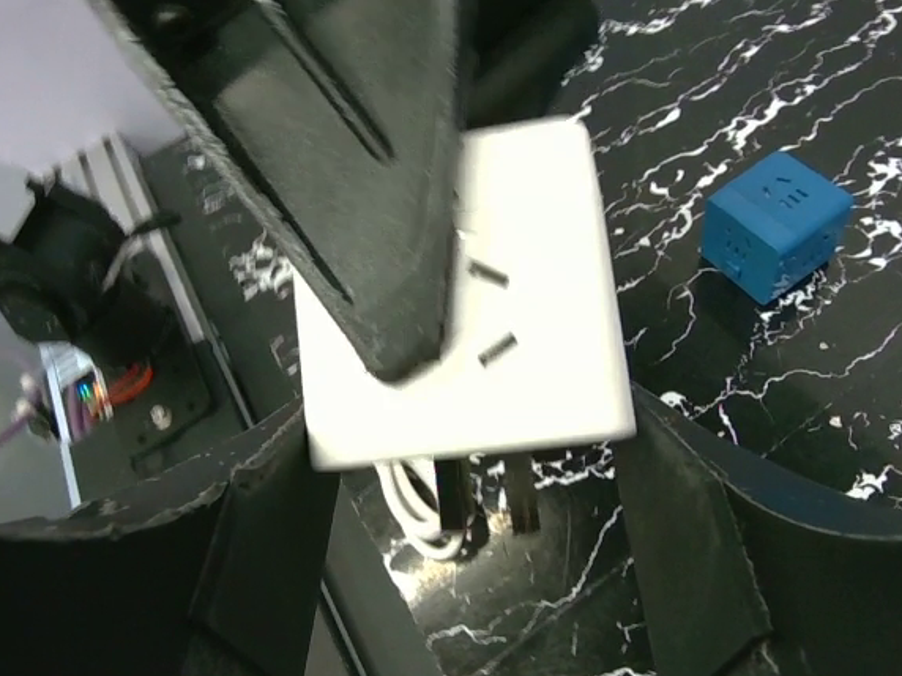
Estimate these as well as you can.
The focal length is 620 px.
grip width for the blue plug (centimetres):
7.8
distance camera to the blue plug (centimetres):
35.5
